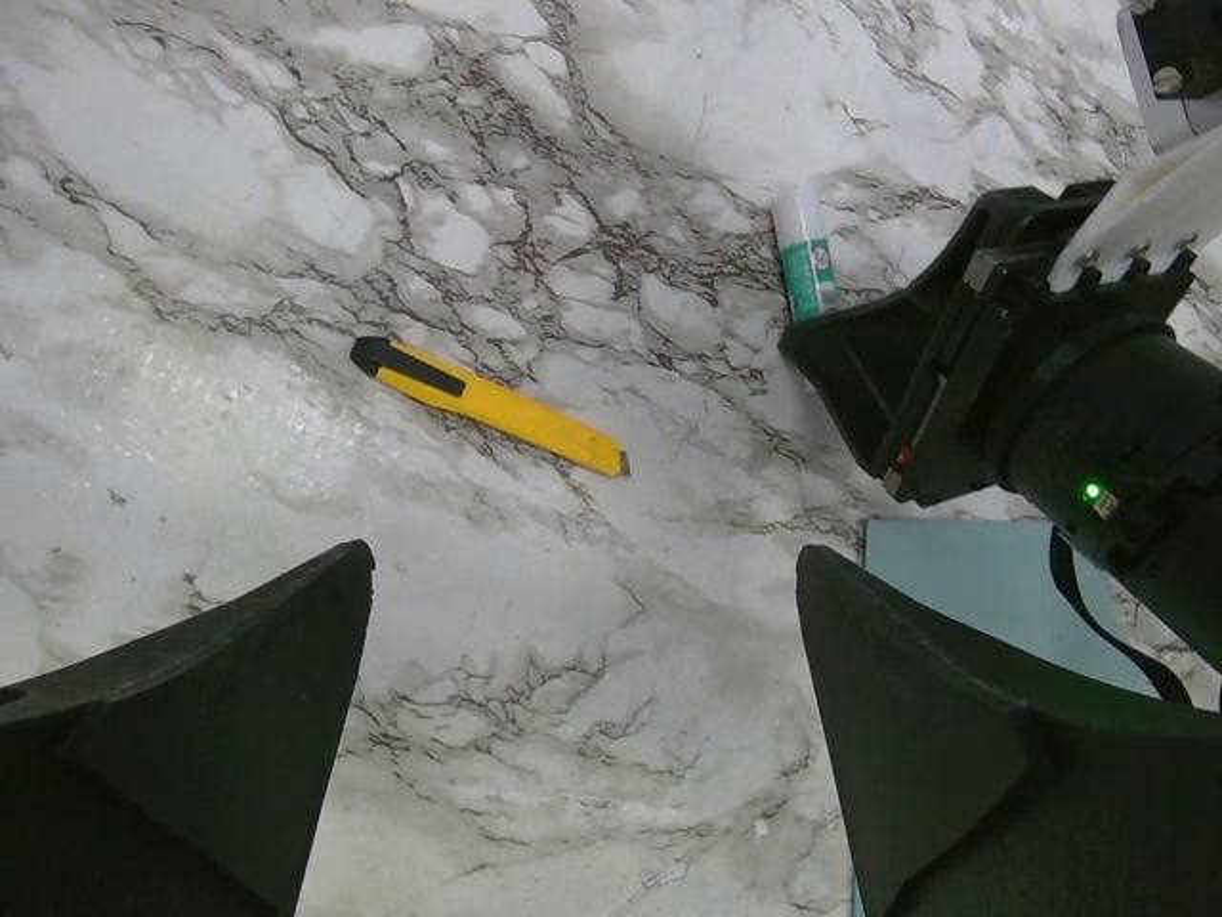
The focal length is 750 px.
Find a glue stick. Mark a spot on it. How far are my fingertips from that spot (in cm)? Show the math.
Where the fingertips would meet: at (583, 562), depth ≈ 14.9 cm
Glue stick: at (808, 268), depth ≈ 30.5 cm
Forward = object depth - fingertip depth = 30.5 - 14.9 = 15.6 cm
Right of the fingertips ≈ 8.5 cm
Down from the fingertips ≈ -10.0 cm
Straight-line distance = sqrt(forward^2 + right^2 + down^2) = sqrt(15.6^2 + 8.5^2 + (-10.0)^2) = 20.4 cm
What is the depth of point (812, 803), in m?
0.320
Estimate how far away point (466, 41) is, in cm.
27.5
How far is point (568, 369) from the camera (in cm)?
28.6
